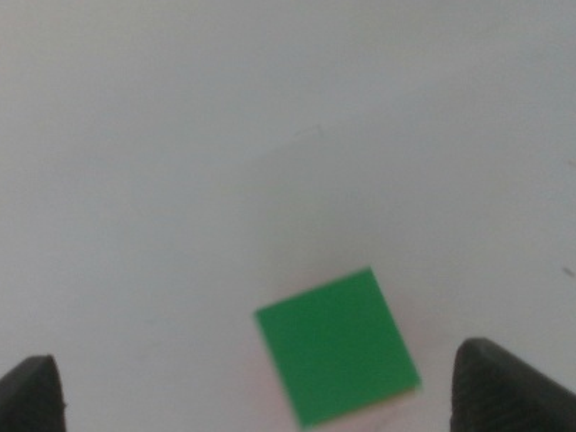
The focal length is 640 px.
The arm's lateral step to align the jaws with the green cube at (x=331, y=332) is 3 centimetres right.
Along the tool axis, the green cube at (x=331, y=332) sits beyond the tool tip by 11 centimetres.
